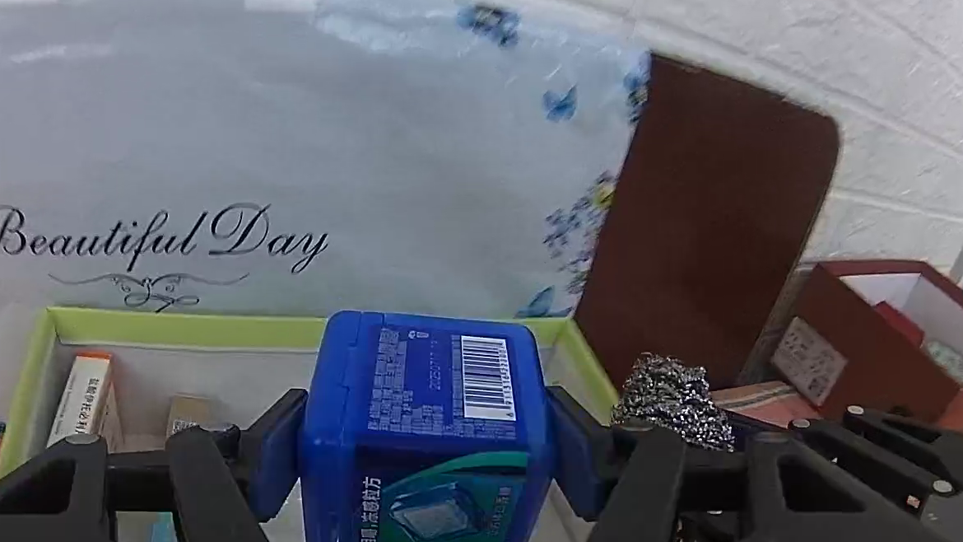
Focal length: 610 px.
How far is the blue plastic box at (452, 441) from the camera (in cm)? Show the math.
True size: about 5.1 cm
Endpoints: (303, 439), (551, 443)
Size in pixels = sqrt((551 - 303)^2 + (443 - 439)^2) = 248 px
Distance from the camera = focal length * true size / size in pixels = 610 * 5.1 / 248 = 12.5 cm
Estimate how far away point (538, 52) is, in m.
0.27
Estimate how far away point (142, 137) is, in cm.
23.3
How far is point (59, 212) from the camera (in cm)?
23.5
